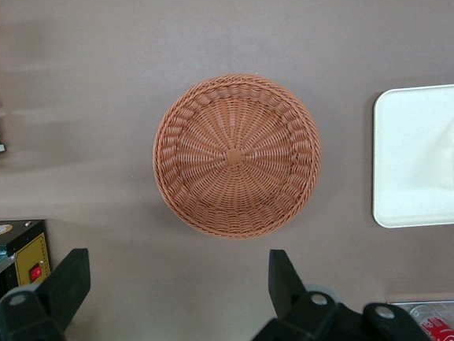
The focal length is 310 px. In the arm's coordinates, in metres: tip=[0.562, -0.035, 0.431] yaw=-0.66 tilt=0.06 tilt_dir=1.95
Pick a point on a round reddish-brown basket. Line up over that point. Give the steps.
Round reddish-brown basket: pixel (238, 152)
Going straight down, the gripper lands at: (207, 153)
Error right in the picture ≈ 0.057 m
Error up in the picture ≈ 0.002 m
Picture right, in the arm's axes = (cos(yaw), sin(yaw)) = (cos(-0.66), sin(-0.66)) = (0.790, -0.613)
Picture up, in the arm's axes = (-sin(yaw), cos(yaw)) = (0.613, 0.790)
Move = error right × picture right + error up × picture up = 0.057 × (0.790, -0.613) + 0.002 × (0.613, 0.790) = (0.046, -0.033) m
New position = tip + move = (0.562, -0.035) + (0.046, -0.033) = (0.608, -0.068) m
Length of the move = √(0.046² + (-0.033)²) = 0.057 m
Lined up before the move (within 0.02 m)? 0.057 ≥ 0.02, so no
